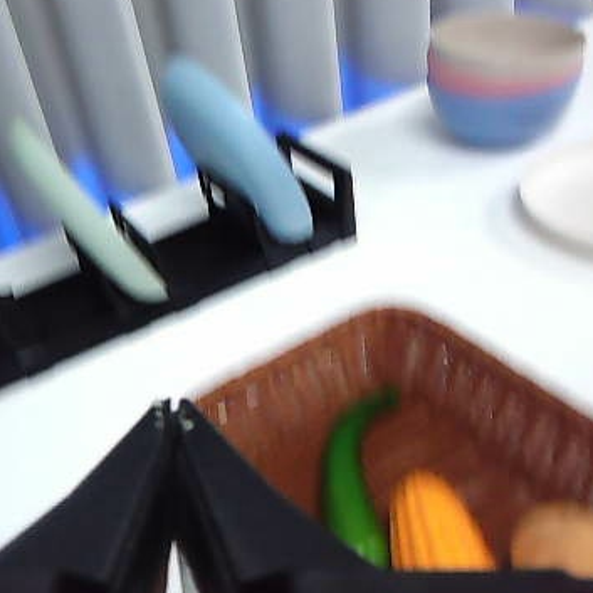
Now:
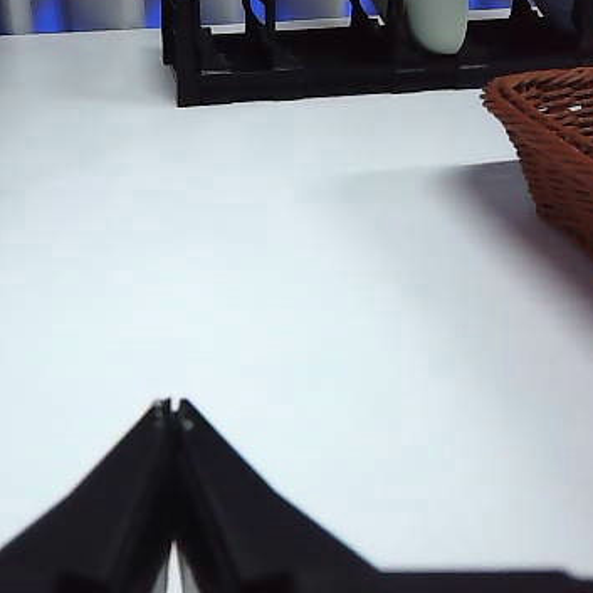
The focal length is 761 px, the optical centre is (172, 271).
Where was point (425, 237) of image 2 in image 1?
hidden
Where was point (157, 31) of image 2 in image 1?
out of view
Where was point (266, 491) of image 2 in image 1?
on the gripper
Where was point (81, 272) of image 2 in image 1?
out of view
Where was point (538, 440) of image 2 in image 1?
out of view
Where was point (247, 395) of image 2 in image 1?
out of view
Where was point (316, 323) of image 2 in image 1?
out of view
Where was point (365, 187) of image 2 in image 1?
hidden
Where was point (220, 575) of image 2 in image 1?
on the gripper
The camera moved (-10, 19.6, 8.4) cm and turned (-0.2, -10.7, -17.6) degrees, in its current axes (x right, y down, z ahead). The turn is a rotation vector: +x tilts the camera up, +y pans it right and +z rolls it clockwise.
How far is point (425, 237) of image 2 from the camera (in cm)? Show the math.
In image 1: hidden, so can't triangulate
Depth ≈ 39.7 cm
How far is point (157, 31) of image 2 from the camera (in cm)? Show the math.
In image 1: out of view, so can't triangulate
Depth ≈ 75.1 cm
